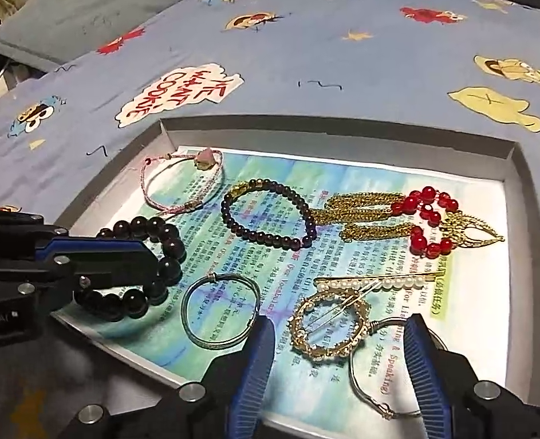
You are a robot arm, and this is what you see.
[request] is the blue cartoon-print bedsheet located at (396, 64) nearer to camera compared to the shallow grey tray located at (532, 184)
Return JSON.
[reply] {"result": false}
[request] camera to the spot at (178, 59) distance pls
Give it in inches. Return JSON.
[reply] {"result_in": 20.2}
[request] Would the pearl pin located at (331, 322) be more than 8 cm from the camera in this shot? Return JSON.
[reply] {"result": true}
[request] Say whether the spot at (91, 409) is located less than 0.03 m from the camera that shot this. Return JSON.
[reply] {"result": false}
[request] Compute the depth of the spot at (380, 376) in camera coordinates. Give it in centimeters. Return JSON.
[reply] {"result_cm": 13.9}
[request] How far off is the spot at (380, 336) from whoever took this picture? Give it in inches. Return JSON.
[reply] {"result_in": 6.0}
